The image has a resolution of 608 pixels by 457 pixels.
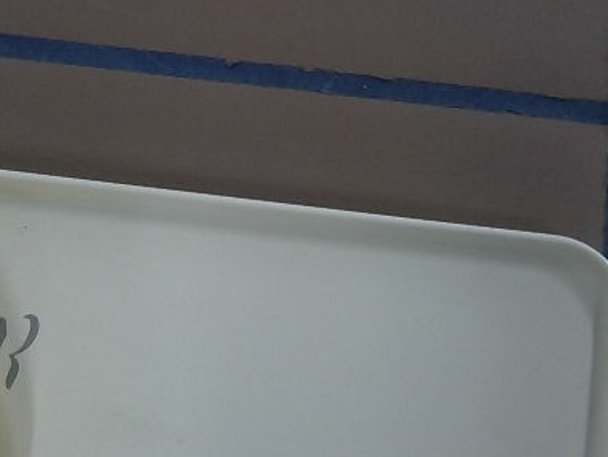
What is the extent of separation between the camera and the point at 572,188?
0.314 meters

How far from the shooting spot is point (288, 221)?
0.298 meters

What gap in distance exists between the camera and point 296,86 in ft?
1.001

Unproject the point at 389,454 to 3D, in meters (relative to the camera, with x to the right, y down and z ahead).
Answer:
(0.034, 0.089, 0.299)

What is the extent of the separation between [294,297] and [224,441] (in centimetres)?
6.3

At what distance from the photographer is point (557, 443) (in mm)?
306

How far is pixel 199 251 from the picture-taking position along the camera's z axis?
296 millimetres

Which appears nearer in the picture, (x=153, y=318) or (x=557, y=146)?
(x=153, y=318)

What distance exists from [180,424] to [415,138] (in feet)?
0.491

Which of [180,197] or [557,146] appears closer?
[180,197]

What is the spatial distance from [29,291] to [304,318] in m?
0.110

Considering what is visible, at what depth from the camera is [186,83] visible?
11.83 inches

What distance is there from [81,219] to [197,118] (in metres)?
0.062

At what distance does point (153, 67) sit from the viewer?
300 millimetres

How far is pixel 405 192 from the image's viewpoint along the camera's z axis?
1.007 ft

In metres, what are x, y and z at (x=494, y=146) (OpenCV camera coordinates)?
(0.079, -0.034, 0.312)

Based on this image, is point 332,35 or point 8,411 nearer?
point 8,411

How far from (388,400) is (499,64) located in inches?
5.77

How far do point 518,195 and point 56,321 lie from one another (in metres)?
0.195

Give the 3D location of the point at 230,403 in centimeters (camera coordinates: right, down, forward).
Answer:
(-2.9, 6.9, 29.4)

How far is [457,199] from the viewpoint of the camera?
30.9 centimetres
